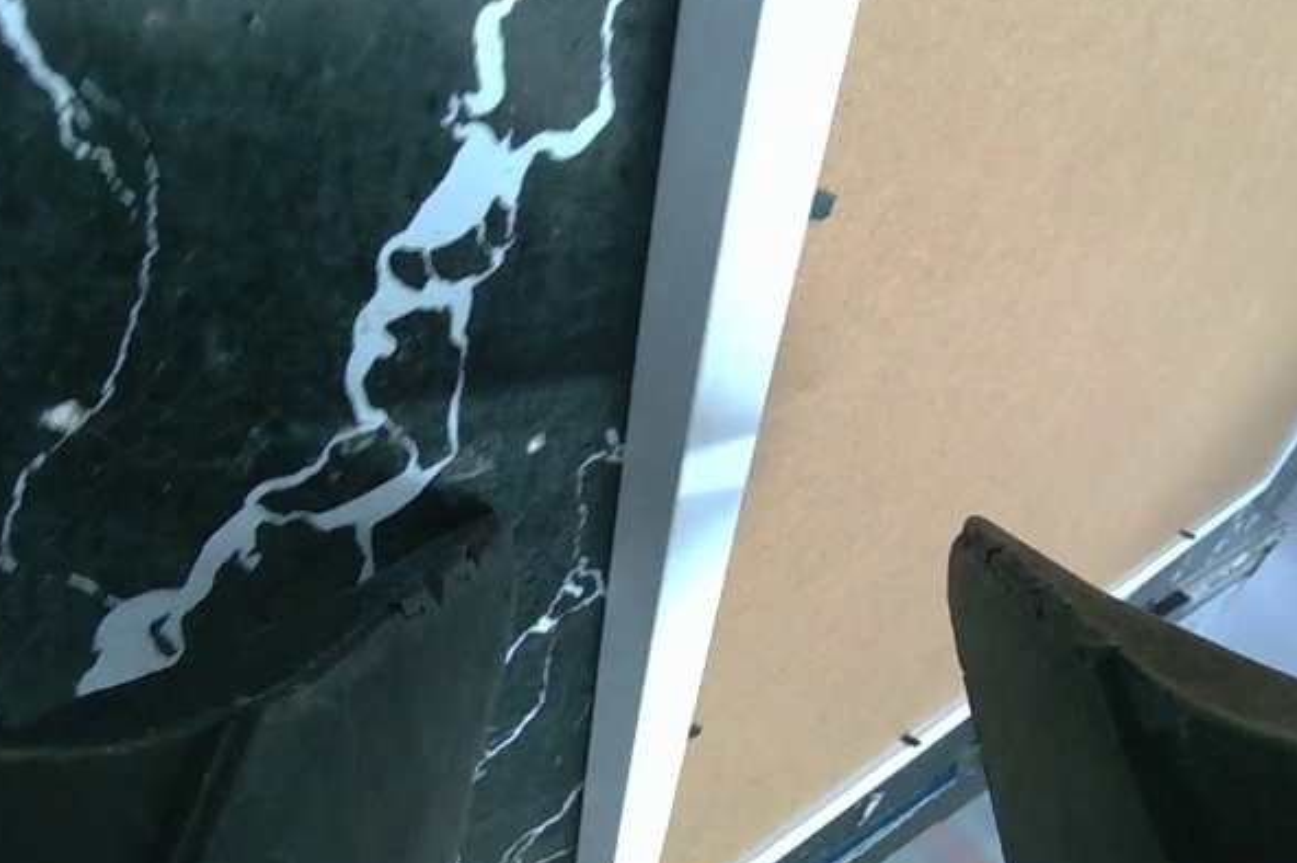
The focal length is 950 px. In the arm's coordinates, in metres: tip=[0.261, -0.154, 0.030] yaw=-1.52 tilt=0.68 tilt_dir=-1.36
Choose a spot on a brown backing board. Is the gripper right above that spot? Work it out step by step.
Brown backing board: at (1184, 75)
Where the gripper would land: (693, 496)
Offset right in the picture ≈ 0.133 m
Offset up in the picture ≈ 0.030 m
Picture right, in the arm's axes = (cos(yaw), sin(yaw)) = (cos(-1.52), sin(-1.52)) = (0.051, -0.999)
Picture up, in the arm's axes = (-sin(yaw), cos(yaw)) = (0.999, 0.051)
Move = offset right × picture right + offset up × picture up = 0.133 × (0.051, -0.999) + 0.030 × (0.999, 0.051) = (0.037, -0.131) m
Target = tip + move = (0.261, -0.154) + (0.037, -0.131) = (0.298, -0.285) m
Length of the move = √(0.037² + (-0.131)²) = 0.136 m
Lined up (within 0.02 m)? 0.136 ≥ 0.02, so no
